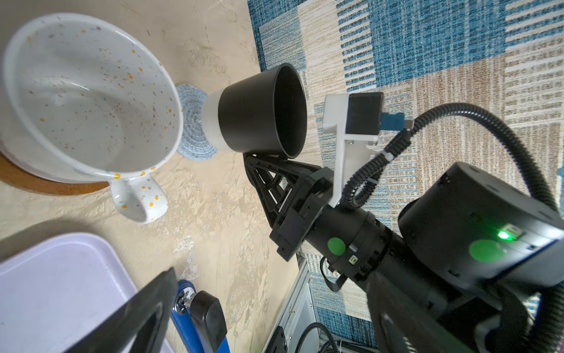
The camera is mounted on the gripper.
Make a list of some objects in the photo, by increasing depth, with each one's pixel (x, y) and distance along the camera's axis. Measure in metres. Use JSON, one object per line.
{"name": "blue clamp", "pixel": [389, 121], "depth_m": 0.156}
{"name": "white plastic tray", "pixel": [54, 292], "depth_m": 0.160}
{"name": "white speckled mug", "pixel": [89, 102], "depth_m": 0.182}
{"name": "blue clamp", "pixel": [189, 333], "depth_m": 0.253}
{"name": "blue woven coaster", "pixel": [194, 145], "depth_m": 0.287}
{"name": "blue and beige rug", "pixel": [505, 58], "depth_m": 0.330}

